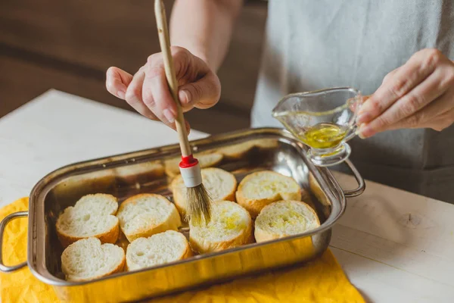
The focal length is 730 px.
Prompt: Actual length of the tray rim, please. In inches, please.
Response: Estimated 12.9 in.

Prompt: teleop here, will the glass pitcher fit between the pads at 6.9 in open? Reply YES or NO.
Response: YES

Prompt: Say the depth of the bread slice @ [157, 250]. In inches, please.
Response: Close to 28.8 in.

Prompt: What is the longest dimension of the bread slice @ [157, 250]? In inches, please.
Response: 2.5 in, roughly.

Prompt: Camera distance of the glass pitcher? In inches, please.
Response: Maybe 28.6 in.

